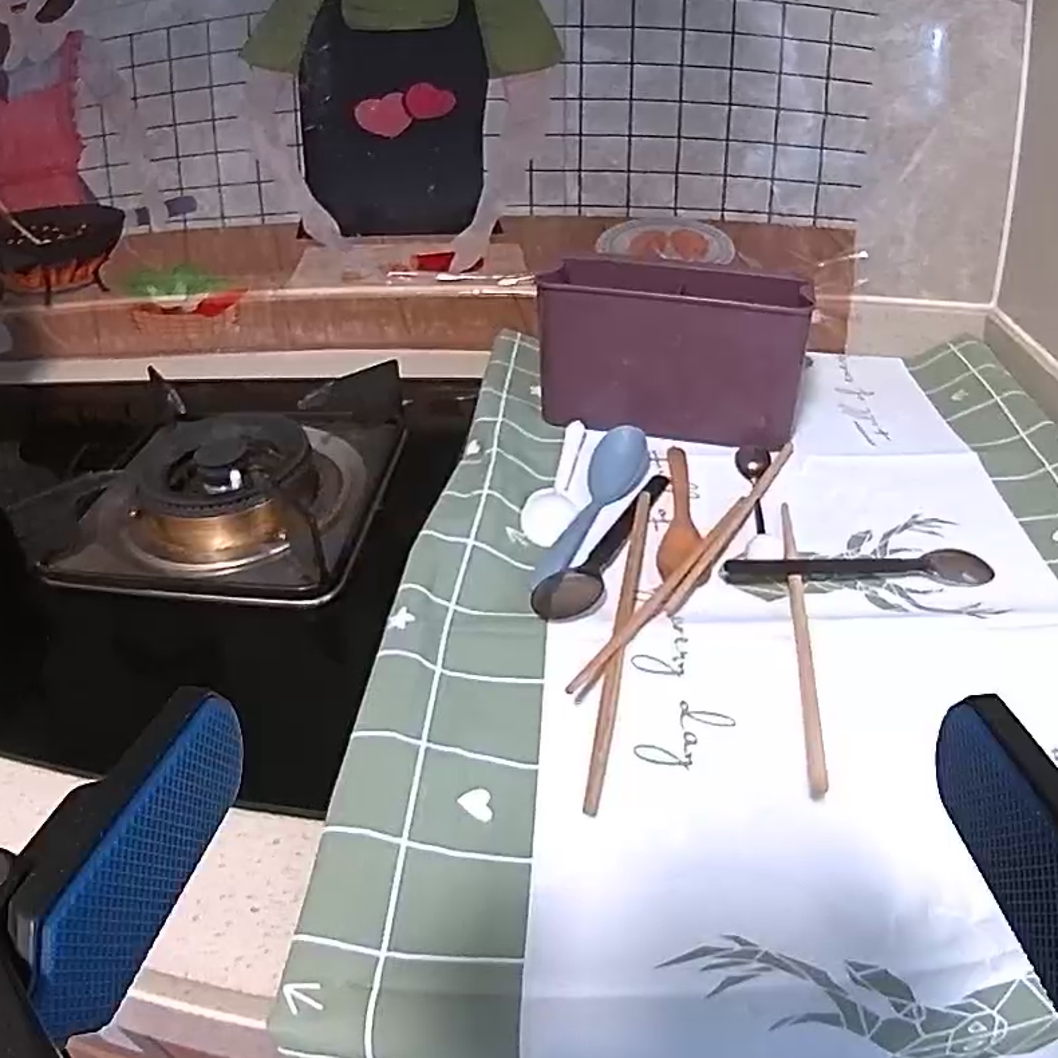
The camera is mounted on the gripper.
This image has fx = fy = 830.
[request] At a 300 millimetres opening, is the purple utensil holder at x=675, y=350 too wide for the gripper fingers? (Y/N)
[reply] N
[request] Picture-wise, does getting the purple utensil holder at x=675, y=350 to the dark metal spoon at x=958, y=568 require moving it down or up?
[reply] down
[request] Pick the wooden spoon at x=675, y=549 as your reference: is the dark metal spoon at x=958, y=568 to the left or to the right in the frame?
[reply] right
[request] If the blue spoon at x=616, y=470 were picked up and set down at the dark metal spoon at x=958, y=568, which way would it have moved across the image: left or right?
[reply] right
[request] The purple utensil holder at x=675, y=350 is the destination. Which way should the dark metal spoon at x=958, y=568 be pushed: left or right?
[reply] left
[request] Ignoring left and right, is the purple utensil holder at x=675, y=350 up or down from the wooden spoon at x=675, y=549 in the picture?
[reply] up
